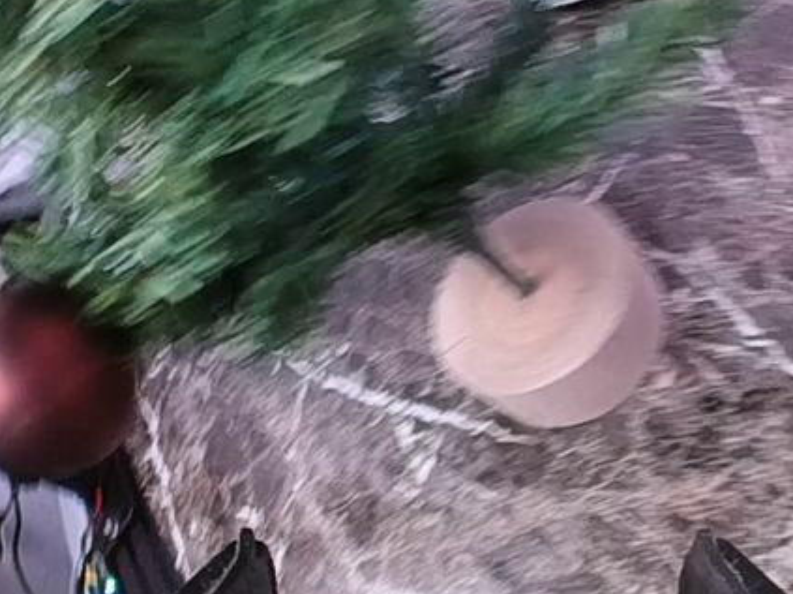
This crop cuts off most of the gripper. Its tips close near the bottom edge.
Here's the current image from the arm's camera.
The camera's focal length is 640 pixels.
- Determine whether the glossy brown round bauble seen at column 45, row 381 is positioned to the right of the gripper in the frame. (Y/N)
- N
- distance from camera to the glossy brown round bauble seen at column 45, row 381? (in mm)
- 122 mm, roughly.
